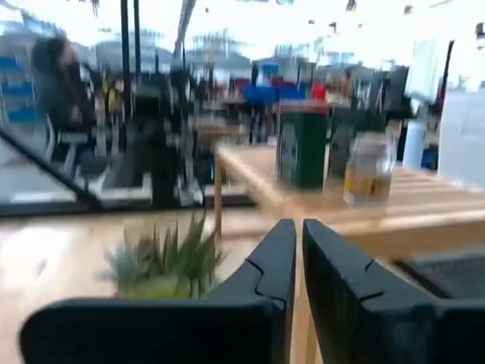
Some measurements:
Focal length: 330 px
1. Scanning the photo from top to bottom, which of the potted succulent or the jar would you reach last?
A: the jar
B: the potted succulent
B
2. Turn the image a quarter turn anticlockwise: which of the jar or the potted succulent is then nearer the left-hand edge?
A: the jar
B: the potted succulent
A
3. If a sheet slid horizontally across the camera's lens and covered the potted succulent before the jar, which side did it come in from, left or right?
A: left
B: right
A
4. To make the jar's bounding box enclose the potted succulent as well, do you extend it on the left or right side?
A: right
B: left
B
